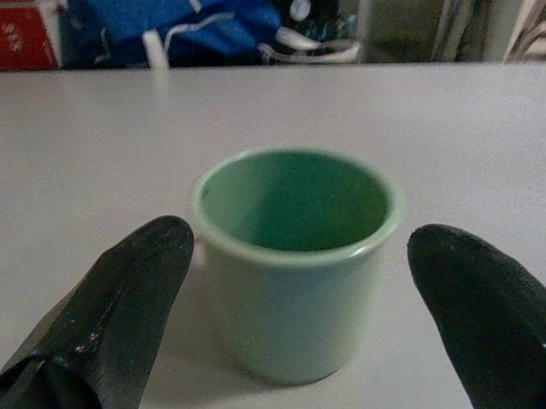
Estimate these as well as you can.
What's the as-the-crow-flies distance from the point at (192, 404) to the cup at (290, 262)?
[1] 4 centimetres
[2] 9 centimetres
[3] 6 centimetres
2
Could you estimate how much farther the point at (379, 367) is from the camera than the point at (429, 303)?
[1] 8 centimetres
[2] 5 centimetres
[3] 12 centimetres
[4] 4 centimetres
1
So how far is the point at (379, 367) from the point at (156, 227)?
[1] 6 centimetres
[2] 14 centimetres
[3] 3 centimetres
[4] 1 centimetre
2
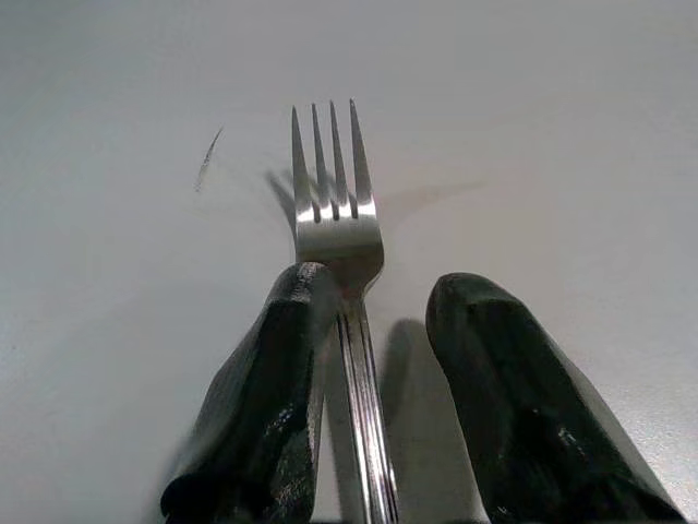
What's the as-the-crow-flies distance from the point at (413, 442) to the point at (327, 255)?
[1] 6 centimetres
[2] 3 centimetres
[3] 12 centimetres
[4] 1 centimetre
1
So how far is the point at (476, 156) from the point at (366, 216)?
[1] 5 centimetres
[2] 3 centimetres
1
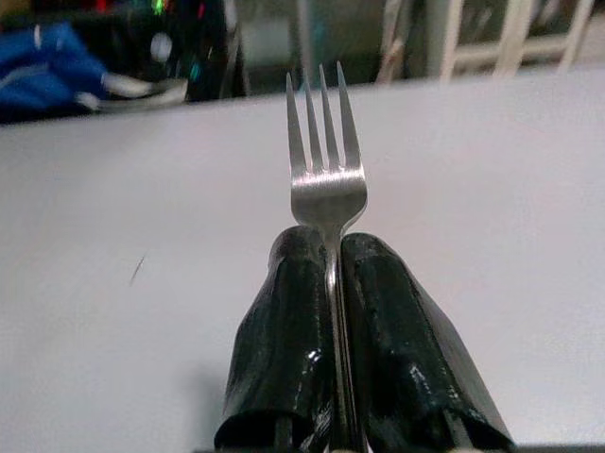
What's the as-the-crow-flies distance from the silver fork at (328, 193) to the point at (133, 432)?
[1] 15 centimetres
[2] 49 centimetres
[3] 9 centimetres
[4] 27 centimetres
1
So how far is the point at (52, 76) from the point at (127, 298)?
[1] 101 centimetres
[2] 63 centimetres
2
